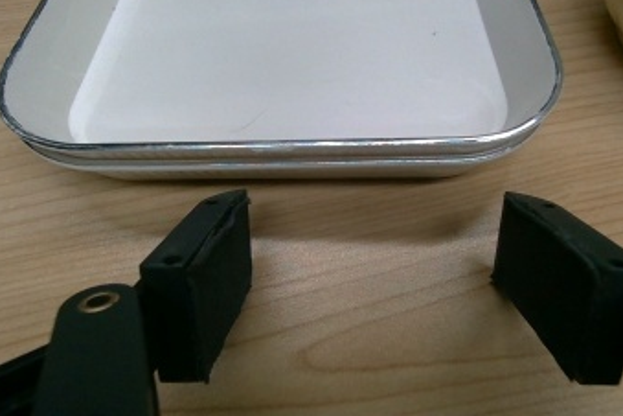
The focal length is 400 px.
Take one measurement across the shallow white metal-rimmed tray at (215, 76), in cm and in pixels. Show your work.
True size ≈ 15.0 cm
Edges: (0, 76), (561, 76)
Size in pixels = 561 - 0 = 561 px
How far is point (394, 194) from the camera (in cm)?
11.7
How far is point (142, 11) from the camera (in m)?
0.153
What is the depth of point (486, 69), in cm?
13.6
